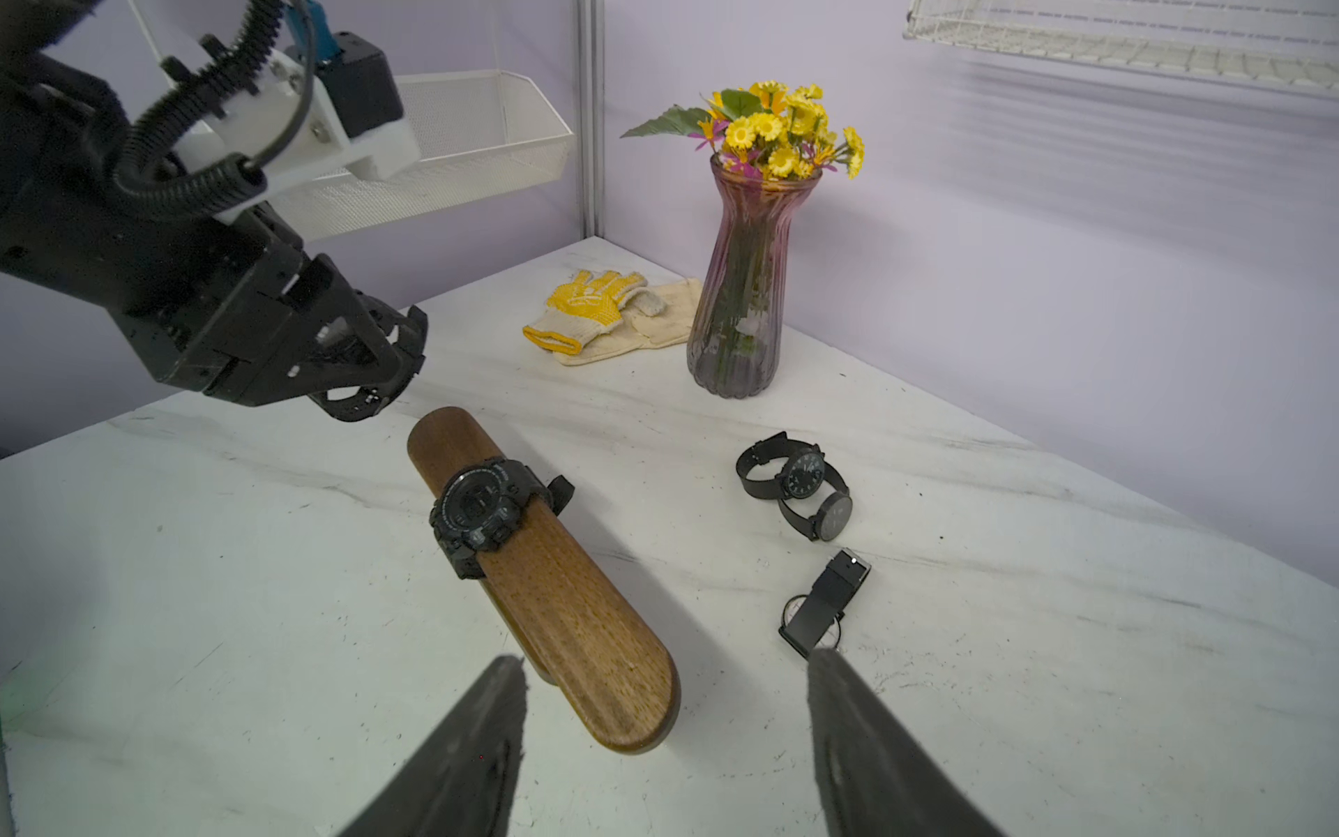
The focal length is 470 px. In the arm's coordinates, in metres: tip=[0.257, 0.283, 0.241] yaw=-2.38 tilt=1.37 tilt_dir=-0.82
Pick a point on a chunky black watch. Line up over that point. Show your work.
Chunky black watch: pixel (490, 489)
Where the gripper would land: below the image
Gap right in the image ≈ -0.095 m
Gap up in the image ≈ 0.148 m
Image right, in the arm's axes = (cos(yaw), sin(yaw)) = (cos(-2.38), sin(-2.38)) = (-0.724, -0.690)
Image up, in the arm's axes = (-sin(yaw), cos(yaw)) = (0.690, -0.724)
Move = gap right × image right + gap up × image up = -0.095 × (-0.724, -0.690) + 0.148 × (0.690, -0.724) = (0.171, -0.042) m
Goal = tip + move = (0.257, 0.283) + (0.171, -0.042) = (0.428, 0.241) m
Length of the move = √(0.171² + (-0.042)²) = 0.176 m
Lined up to begin with (within 0.02 m)? 0.176 ≥ 0.02, so no
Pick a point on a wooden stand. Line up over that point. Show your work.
Wooden stand: pixel (593, 649)
Where the gripper would land: below the image
Gap right in the image ≈ -0.026 m
Gap up in the image ≈ 0.071 m
Image right, in the arm's axes = (cos(yaw), sin(yaw)) = (cos(-2.38), sin(-2.38)) = (-0.724, -0.690)
Image up, in the arm's axes = (-sin(yaw), cos(yaw)) = (0.690, -0.724)
Move = gap right × image right + gap up × image up = -0.026 × (-0.724, -0.690) + 0.071 × (0.690, -0.724) = (0.068, -0.033) m
Goal = tip + move = (0.257, 0.283) + (0.068, -0.033) = (0.325, 0.250) m
Length of the move = √(0.068² + (-0.033)²) = 0.076 m
Lined up to begin with (within 0.02 m)? 0.076 ≥ 0.02, so no
